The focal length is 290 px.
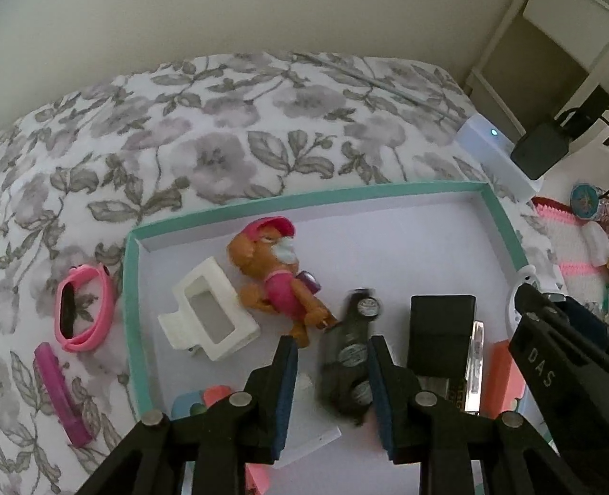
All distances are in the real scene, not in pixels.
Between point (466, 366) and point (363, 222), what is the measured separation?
129mm

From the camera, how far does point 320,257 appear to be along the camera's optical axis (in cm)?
20.5

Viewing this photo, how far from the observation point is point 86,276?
17.5cm

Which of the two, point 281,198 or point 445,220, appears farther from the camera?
point 445,220

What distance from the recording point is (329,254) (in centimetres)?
20.6

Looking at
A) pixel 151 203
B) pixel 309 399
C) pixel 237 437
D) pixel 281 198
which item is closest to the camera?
pixel 237 437

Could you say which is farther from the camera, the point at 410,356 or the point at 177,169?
the point at 177,169

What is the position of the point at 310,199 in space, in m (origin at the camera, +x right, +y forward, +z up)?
(0.004, 0.200, 0.033)

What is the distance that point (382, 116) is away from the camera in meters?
0.286

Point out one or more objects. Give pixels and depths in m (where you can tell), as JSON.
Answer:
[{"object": "tray", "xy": [134, 324], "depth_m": 0.151}, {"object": "black toy car", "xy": [350, 362]}]

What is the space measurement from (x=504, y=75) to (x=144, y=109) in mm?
597

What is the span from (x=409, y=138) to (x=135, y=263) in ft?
0.891

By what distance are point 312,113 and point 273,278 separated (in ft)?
0.640

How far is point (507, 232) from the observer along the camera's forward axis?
211mm

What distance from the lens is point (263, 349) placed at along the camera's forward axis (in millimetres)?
173

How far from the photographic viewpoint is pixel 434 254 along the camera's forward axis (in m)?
0.217

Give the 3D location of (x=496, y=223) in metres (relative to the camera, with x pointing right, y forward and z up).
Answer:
(0.172, 0.223, 0.025)

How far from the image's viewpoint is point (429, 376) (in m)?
0.156
